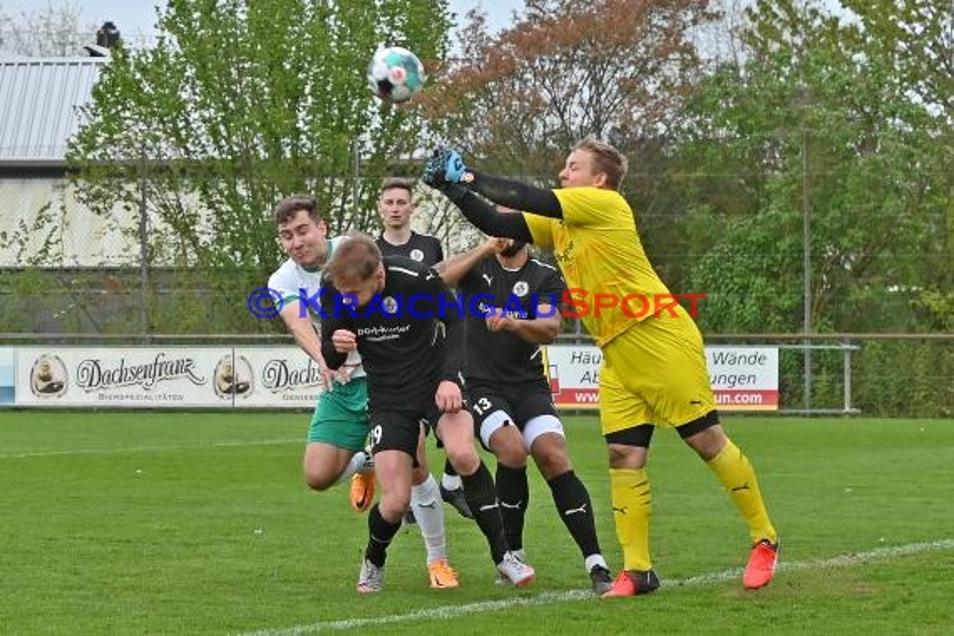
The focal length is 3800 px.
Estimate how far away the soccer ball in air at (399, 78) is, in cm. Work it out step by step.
Opposite edges: (367, 75), (425, 75)
Real size ~ 26.8 cm
Size in pixels = 425 - 367 = 58 px
Distance from the camera = focal length * real size / size in pixels = 3800 * 26.8 / 58 = 1755.9 cm
